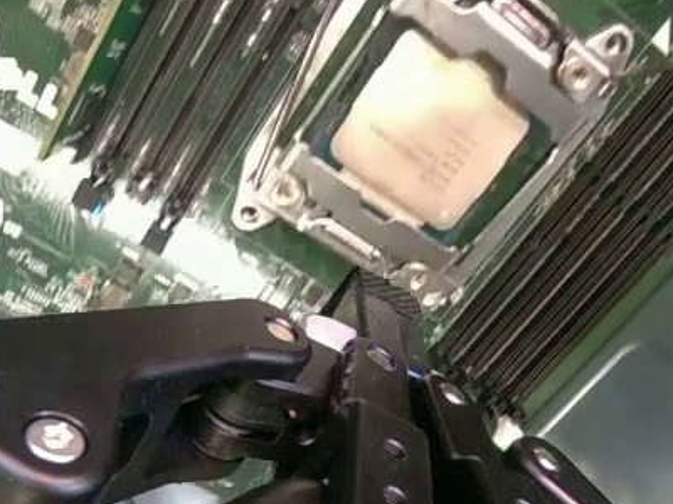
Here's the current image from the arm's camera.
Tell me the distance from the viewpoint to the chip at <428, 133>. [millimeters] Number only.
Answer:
180
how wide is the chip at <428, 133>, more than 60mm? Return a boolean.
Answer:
False
